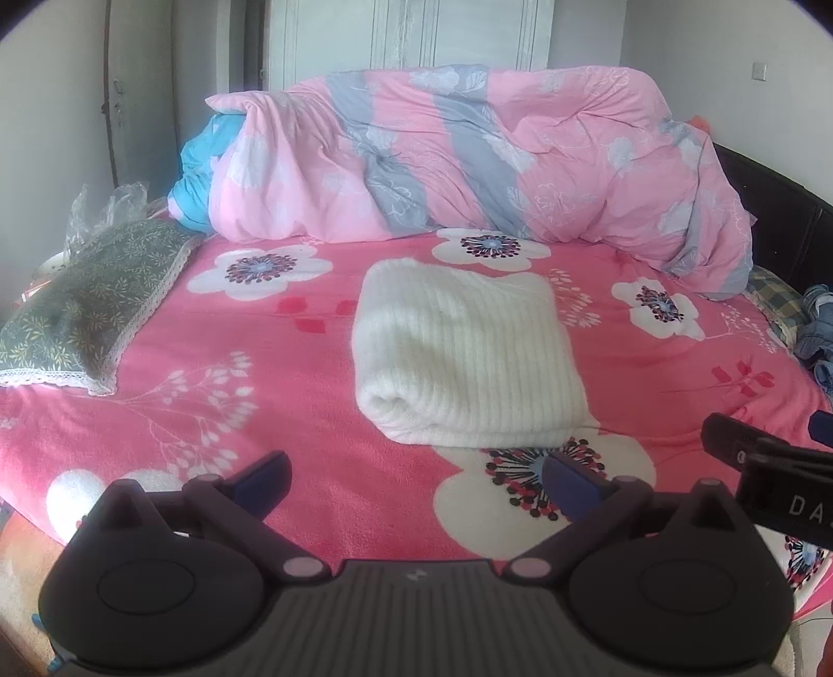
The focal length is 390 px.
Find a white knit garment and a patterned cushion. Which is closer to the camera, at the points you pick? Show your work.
White knit garment: at (464, 358), depth ≈ 39.0 cm
Patterned cushion: at (88, 309), depth ≈ 44.4 cm
Compare the depths: 39.0 < 44.4
Closer: white knit garment
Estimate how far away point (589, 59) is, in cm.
192.2
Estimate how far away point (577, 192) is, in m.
0.741
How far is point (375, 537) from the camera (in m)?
0.307
